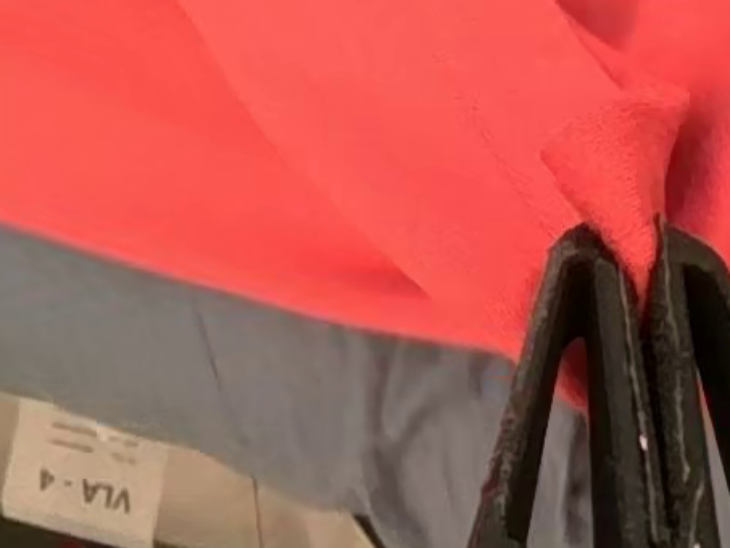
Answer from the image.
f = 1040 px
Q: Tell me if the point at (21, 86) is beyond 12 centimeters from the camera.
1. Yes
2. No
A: 1. Yes
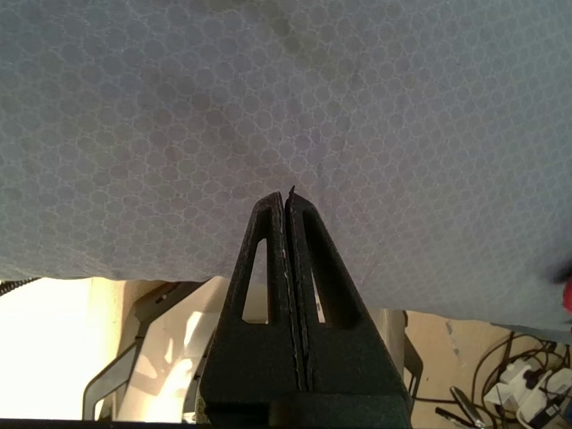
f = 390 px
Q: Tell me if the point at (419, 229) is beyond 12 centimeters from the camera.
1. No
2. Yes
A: 2. Yes
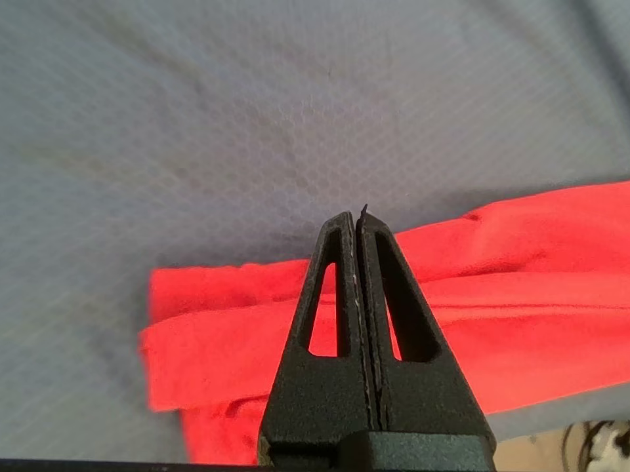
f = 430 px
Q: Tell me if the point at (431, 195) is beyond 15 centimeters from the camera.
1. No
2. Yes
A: 2. Yes
